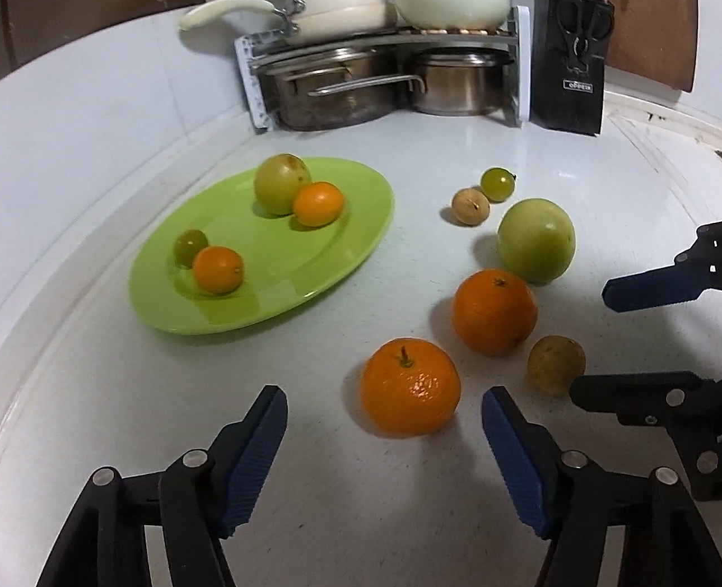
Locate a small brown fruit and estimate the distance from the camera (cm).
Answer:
(555, 363), 12.4 cm

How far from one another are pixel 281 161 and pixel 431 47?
0.346 m

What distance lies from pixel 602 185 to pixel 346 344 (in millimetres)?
286

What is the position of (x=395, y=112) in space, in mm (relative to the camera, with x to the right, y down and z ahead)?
(48, -276, 473)

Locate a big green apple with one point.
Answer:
(536, 239)

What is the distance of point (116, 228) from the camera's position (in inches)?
11.78

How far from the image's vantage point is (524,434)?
80 millimetres

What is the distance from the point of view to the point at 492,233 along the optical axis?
22.6 centimetres

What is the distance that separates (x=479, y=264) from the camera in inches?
8.12

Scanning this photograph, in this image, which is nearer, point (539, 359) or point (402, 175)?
point (539, 359)

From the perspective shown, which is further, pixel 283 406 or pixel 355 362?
pixel 355 362

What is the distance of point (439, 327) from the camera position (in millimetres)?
177

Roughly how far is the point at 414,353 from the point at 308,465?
6.8cm

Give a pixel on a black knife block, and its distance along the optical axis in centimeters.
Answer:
(572, 68), 31.0 centimeters

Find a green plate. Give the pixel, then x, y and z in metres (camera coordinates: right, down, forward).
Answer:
(275, 280), at (-0.056, -0.009, 0.219)

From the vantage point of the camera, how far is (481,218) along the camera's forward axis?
226mm

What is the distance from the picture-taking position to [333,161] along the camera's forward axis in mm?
306

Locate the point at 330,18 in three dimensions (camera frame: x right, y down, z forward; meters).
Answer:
(-0.047, -0.365, 0.349)

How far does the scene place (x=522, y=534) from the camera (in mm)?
97

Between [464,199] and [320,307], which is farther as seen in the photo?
[464,199]

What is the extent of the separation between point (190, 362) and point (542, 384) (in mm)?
188
